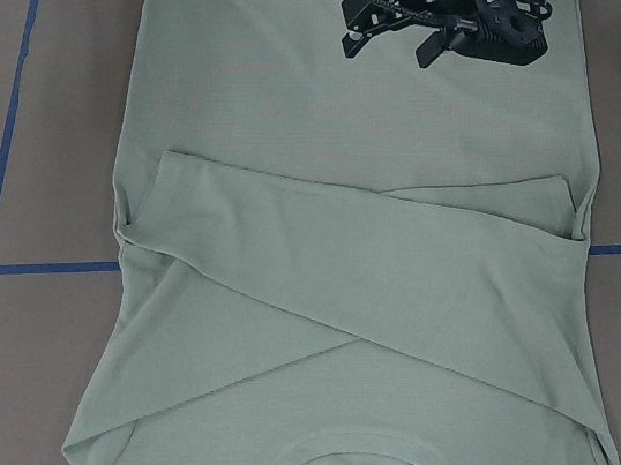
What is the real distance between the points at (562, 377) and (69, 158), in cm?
56.9
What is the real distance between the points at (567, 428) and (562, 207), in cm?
22.7
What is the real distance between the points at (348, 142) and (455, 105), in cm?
13.0
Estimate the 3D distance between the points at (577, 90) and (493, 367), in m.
0.333
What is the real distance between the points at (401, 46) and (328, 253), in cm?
26.4
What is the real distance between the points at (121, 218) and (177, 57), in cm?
20.4
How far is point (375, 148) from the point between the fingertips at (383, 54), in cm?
13.9
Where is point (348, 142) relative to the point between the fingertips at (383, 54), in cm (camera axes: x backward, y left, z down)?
-10.3, 4.5, 8.5
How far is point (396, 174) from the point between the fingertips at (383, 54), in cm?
15.3
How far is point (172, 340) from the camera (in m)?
0.784
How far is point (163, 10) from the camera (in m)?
0.939
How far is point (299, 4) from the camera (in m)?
0.961
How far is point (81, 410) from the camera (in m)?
0.748
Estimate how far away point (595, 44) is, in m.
0.960
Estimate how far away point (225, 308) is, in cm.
80.4
